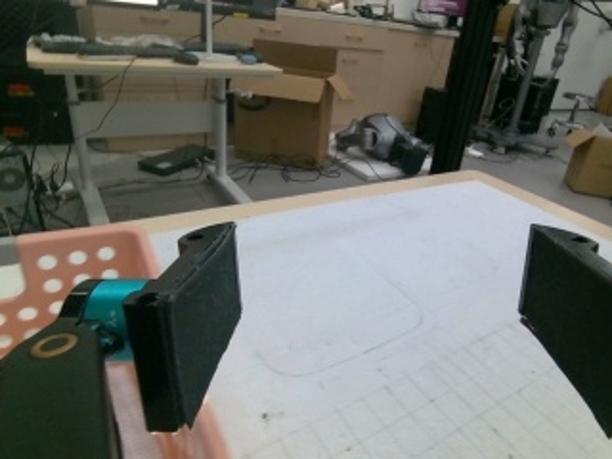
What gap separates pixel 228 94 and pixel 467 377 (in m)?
2.32

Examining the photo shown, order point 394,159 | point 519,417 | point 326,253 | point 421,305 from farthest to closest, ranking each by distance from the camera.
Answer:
point 394,159
point 326,253
point 421,305
point 519,417

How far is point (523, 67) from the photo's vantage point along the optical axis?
3327 mm

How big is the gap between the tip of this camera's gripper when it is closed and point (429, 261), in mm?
327

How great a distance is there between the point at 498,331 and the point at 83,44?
5.308 feet

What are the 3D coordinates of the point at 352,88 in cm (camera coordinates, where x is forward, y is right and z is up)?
(286.5, 33.1, 98.0)

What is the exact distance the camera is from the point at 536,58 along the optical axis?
10.485 feet

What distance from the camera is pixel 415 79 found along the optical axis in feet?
10.22

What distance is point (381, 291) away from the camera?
14.35 inches

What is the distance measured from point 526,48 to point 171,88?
9.439 feet

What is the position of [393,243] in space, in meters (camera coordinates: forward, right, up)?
(0.446, 0.095, -0.016)

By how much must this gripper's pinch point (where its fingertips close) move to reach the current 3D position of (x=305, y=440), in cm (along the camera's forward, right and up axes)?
(12.1, -2.0, -11.2)

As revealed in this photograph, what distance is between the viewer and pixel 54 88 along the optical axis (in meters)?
2.35

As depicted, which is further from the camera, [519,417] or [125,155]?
[125,155]

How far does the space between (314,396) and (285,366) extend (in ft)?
0.10

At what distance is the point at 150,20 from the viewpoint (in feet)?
6.70

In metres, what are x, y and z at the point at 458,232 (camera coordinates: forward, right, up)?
(0.483, 0.183, -0.003)

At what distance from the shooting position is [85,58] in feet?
4.53

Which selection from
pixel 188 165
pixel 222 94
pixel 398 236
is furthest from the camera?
pixel 188 165

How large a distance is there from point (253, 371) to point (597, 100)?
5.12 m

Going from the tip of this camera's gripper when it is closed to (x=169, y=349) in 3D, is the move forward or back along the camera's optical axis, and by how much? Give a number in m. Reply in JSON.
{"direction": "back", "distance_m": 0.043}

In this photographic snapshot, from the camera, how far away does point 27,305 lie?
0.836ft

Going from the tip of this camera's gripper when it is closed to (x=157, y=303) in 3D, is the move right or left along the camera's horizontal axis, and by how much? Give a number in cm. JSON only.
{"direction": "left", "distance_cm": 4.3}

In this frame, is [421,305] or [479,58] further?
[479,58]

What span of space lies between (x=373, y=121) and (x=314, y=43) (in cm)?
61.8

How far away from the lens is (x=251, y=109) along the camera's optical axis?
7.671 feet

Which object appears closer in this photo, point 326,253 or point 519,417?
point 519,417
